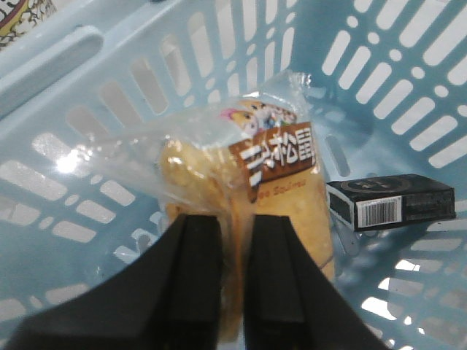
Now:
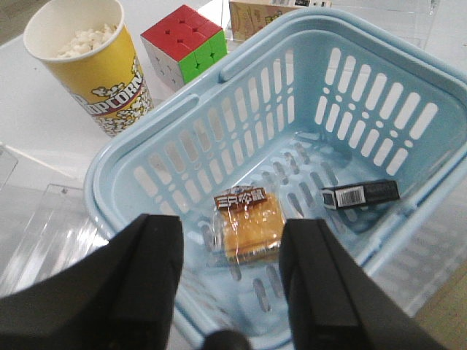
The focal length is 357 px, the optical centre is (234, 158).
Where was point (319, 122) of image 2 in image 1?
[329, 72]
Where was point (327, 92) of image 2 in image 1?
[355, 24]
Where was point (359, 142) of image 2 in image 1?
[393, 112]
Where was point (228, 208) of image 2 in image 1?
hidden
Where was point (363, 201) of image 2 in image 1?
[399, 220]
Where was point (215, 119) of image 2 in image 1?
[148, 78]
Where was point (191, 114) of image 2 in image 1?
[87, 73]
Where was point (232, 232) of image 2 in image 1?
hidden
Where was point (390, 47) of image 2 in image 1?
out of view
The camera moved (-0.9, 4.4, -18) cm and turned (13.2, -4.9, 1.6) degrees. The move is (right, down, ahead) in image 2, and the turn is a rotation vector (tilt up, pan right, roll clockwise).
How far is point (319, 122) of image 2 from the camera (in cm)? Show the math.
Match in image 1: (329, 72)
Lens distortion: small
With the camera's turn undone = (329, 72) rotated by (-13.2, 4.9, -1.6) degrees = (358, 152)
Shift in x = 358 − 319 = 39 px
Pixels from centre = 358 − 234 = 124 px
Depth = (focal length × move right − pixels from centre × move ahead) ÷ shift = (357 × (-0.9) − 124 × (-18)) ÷ 39 = (-321.3 − (-2232)) ÷ 39 = 1910.7 ÷ 39 = 49.0 cm
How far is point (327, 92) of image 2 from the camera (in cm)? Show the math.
Match in image 1: (355, 24)
Lens distortion: small
With the camera's turn undone = (355, 24) rotated by (-13.2, 4.9, -1.6) degrees = (379, 106)
Shift in x = 379 − 327 = 52 px
Pixels from centre = 379 − 234 = 145 px
Depth = (focal length × move right − pixels from centre × move ahead) ÷ shift = (357 × (-0.9) − 145 × (-18)) ÷ 52 = (-321.3 − (-2610)) ÷ 52 = 2288.7 ÷ 52 = 44.0 cm
